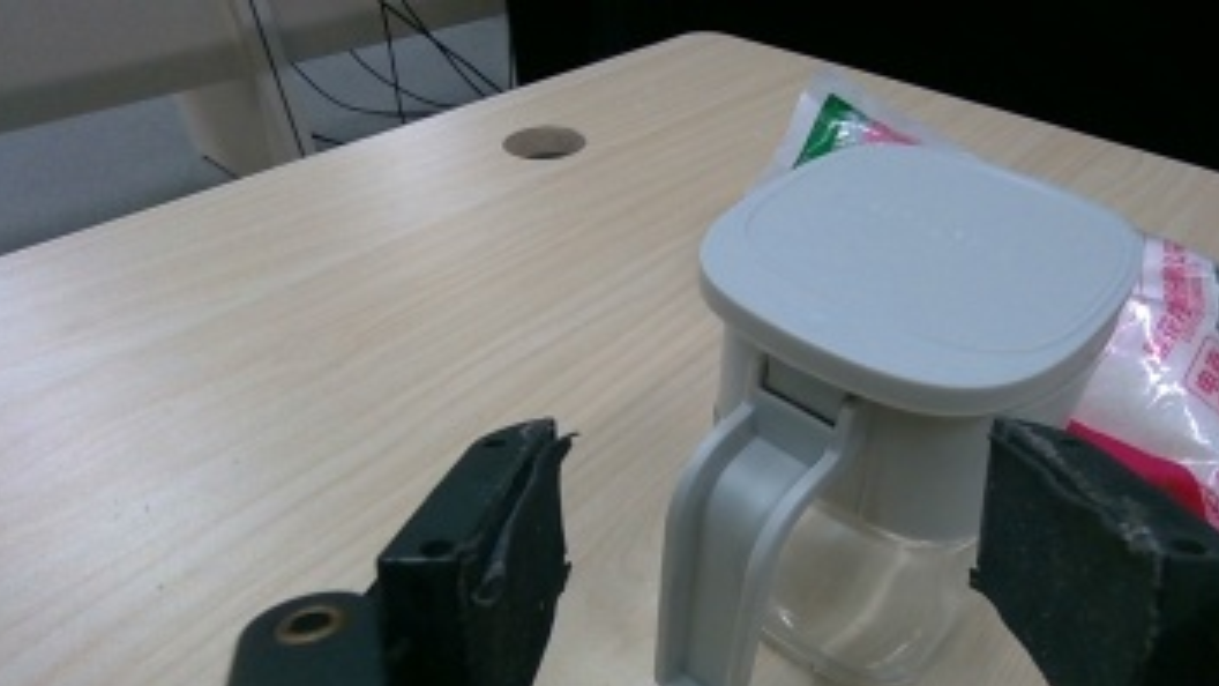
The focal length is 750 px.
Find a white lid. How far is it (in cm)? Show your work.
Pixel: (915, 268)
Opposite edges: (732, 212), (1102, 341)
Size in the image = sqrt((1102 - 732)^2 + (341 - 212)^2) = 392 px
Real size: about 7.3 cm
Distance = focal length * real size / size in the image = 750 * 7.3 / 392 = 14.0 cm
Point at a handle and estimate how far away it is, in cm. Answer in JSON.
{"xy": [770, 455], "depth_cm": 13.8}
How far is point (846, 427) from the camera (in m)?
0.129
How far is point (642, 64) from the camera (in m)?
0.559
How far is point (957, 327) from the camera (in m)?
0.128
